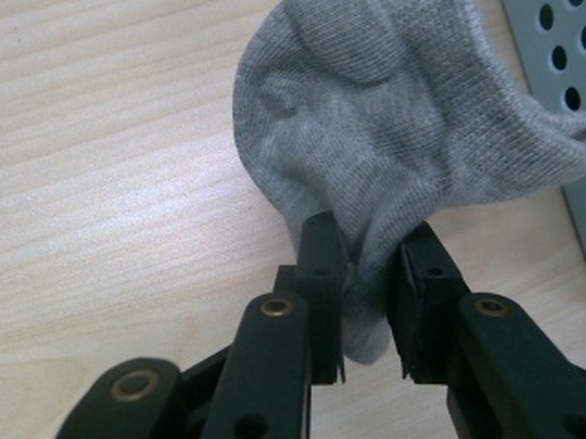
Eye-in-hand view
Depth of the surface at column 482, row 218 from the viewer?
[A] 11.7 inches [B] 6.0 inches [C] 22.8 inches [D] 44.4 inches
B
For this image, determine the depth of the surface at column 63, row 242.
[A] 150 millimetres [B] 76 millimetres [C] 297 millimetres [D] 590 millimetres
A
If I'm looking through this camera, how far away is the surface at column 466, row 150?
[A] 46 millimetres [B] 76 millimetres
B
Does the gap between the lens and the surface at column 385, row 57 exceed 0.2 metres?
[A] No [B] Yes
A
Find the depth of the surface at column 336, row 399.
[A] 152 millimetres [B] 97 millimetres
A
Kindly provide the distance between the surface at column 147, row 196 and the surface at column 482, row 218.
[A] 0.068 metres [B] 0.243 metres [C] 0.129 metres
C
